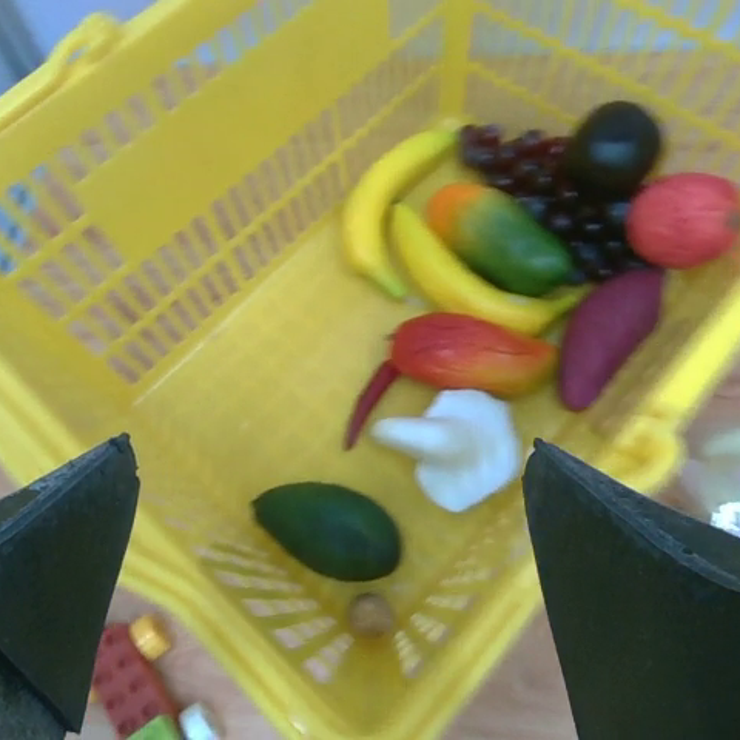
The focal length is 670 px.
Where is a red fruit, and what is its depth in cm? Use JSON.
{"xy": [686, 211], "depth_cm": 43.7}
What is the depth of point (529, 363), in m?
0.452
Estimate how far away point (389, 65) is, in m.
0.471
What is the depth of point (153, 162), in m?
0.378
